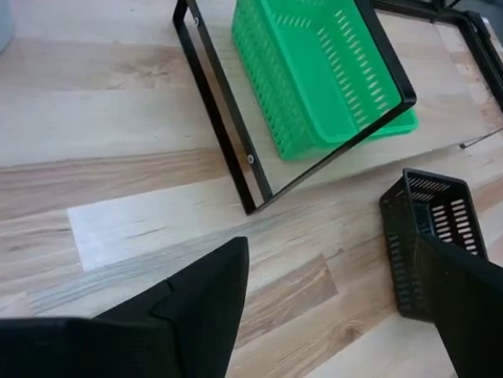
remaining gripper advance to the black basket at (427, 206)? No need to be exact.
about 12in

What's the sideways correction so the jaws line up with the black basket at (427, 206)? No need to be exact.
right by 6in

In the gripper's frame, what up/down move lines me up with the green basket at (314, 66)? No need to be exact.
up by 2in

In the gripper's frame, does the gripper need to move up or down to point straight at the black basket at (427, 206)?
down

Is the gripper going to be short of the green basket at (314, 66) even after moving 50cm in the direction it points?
no

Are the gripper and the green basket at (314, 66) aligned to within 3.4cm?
no

